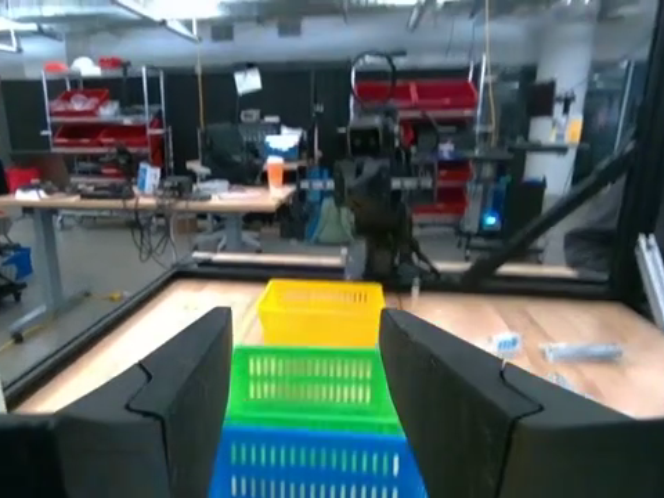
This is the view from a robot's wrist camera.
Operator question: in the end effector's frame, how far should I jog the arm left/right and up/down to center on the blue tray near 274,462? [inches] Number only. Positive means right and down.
(-0.2, 7.5)
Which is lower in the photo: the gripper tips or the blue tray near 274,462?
The blue tray near 274,462.
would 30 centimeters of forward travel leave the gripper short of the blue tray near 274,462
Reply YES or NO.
NO.
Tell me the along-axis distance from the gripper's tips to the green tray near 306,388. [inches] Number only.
10.6
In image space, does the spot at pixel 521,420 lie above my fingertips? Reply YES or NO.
NO.
